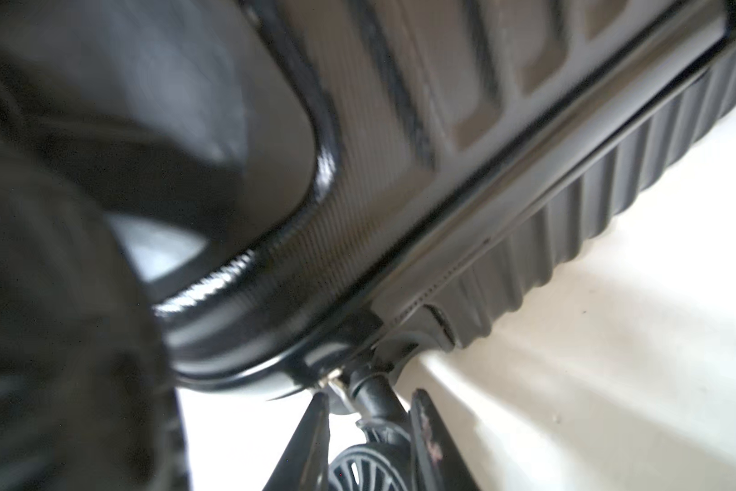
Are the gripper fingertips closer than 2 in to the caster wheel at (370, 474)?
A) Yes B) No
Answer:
A
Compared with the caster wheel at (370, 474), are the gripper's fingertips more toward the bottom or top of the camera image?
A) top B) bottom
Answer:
A
